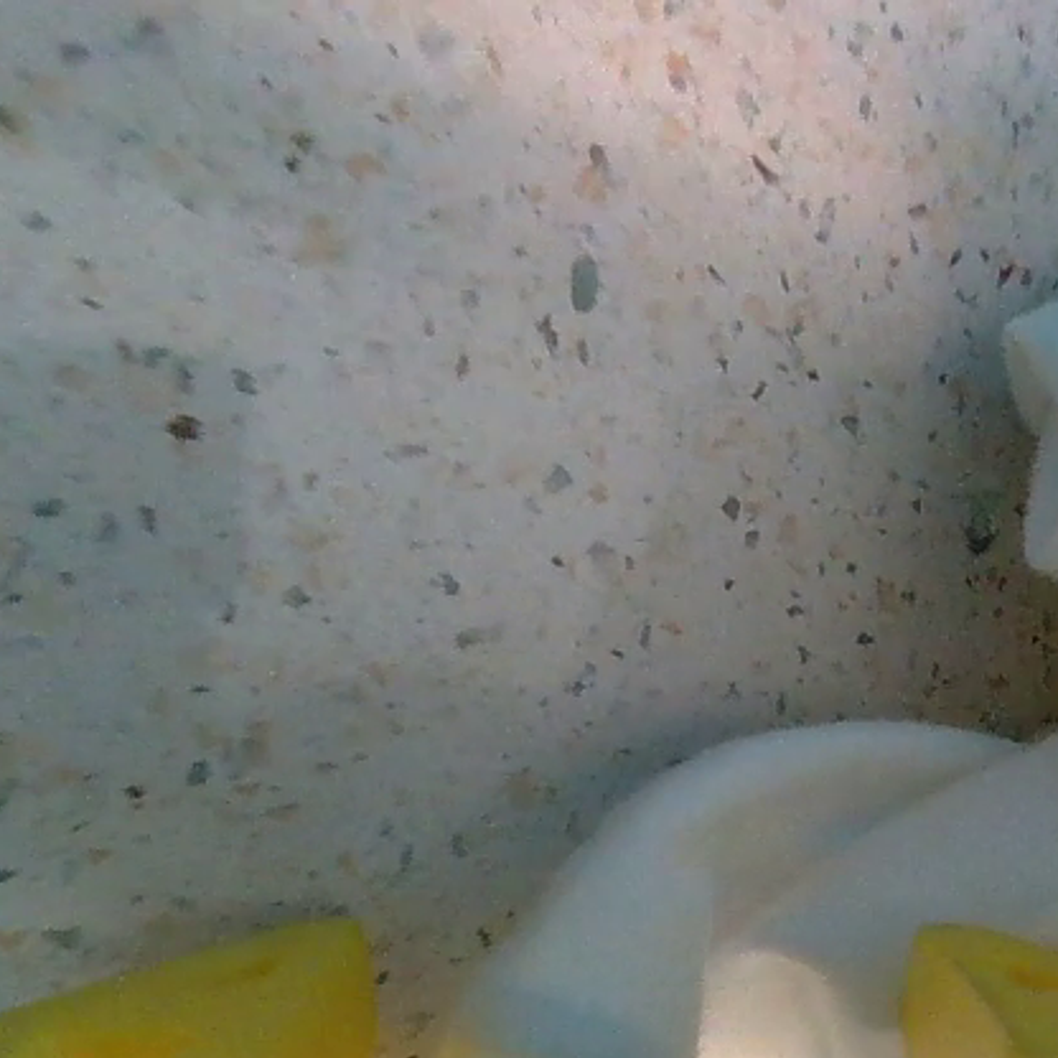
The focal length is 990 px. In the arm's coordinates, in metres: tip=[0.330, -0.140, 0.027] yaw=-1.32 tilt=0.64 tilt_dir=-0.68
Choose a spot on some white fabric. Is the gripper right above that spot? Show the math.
White fabric: at (677, 1049)
Going straight down, the gripper lands at: (636, 972)
Gap right in the picture ≈ -0.003 m
Gap up in the picture ≈ -0.001 m
Picture right, in the arm's axes = (cos(yaw), sin(yaw)) = (cos(-1.32), sin(-1.32)) = (0.248, -0.969)
Picture up, in the arm's axes = (-sin(yaw), cos(yaw)) = (0.969, 0.248)
Move = gap right × picture right + gap up × picture up = -0.003 × (0.248, -0.969) + (-0.001) × (0.969, 0.248) = (-0.002, 0.003) m
Goal = tip + move = (0.330, -0.140) + (-0.002, 0.003) = (0.328, -0.137) m
Length of the move = √((-0.002)² + 0.003²) = 0.004 m
Lined up (within 0.02 m)? 0.004 < 0.02, so yes
